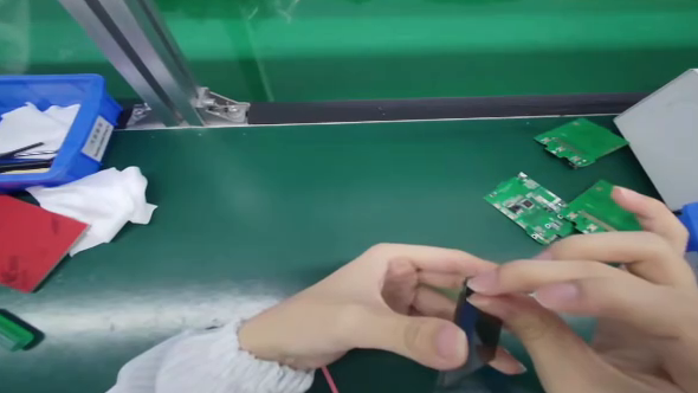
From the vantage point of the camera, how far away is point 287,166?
0.359m

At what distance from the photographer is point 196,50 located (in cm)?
67.1

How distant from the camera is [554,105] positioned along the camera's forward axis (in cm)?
40.6

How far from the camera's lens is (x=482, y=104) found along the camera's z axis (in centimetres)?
40.8

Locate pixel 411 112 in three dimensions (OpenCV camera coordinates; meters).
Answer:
(0.067, -0.119, 0.391)

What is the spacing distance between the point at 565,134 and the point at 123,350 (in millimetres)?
449

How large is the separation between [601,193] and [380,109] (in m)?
0.230

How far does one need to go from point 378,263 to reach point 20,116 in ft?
1.292

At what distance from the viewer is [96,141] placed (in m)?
0.344

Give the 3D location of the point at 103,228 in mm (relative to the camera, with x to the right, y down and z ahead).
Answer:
(-200, 32, 322)

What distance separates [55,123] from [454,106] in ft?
1.339

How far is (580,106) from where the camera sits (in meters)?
0.407

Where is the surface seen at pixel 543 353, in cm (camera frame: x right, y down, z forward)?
(7.3, 7.5, 16.7)

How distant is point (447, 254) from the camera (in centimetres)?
22.4

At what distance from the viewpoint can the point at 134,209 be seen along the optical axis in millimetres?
322

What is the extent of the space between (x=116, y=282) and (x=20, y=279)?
0.236 feet

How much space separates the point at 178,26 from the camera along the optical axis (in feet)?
2.026
